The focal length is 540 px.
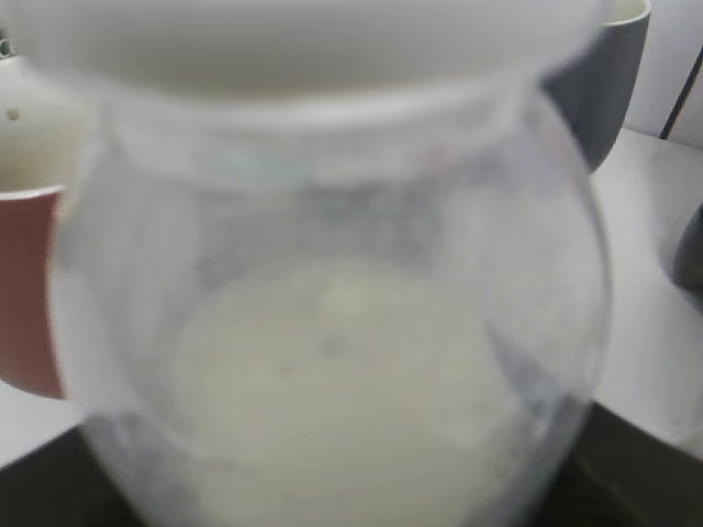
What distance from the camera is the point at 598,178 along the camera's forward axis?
0.28 meters

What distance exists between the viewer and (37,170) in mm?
186

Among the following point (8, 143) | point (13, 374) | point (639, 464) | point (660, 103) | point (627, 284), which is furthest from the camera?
point (660, 103)

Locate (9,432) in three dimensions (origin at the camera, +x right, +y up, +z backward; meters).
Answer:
(-0.103, -0.056, -0.162)

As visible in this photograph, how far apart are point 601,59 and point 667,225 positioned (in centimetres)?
8.7

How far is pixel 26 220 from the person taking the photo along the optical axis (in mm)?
123

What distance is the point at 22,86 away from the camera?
6.75 inches

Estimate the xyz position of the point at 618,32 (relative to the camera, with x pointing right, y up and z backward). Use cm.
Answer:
(10.4, 8.3, -21.4)

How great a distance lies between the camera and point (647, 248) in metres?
0.24

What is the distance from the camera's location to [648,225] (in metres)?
0.25

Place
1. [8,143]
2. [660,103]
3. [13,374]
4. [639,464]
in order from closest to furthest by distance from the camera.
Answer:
[639,464] < [13,374] < [8,143] < [660,103]

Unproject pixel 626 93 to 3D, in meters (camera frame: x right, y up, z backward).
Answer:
(0.122, 0.067, -0.243)

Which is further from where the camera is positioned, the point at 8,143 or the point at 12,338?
the point at 8,143

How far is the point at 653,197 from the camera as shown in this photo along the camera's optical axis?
0.27m

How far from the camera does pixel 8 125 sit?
175 mm

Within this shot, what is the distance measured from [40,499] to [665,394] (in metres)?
0.19

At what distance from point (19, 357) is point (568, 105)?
218 mm

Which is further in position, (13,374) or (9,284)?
(13,374)

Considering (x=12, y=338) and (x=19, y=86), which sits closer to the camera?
(x=12, y=338)

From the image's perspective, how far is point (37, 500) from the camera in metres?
0.06

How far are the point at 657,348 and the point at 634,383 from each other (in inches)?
0.84
